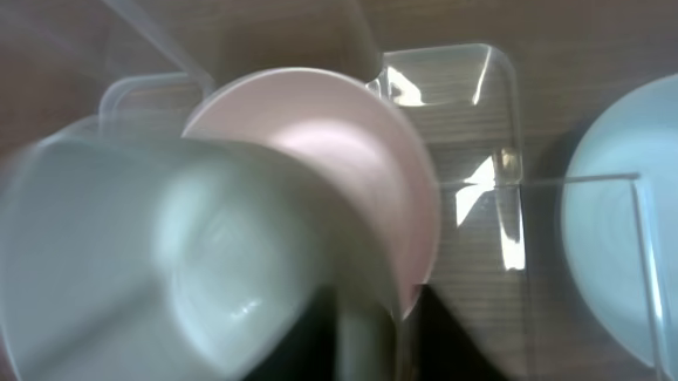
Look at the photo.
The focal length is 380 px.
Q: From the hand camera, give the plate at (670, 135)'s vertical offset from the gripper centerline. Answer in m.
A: 0.008 up
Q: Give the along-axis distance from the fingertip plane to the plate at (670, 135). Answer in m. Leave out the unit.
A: 0.108
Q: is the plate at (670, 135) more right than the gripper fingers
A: yes
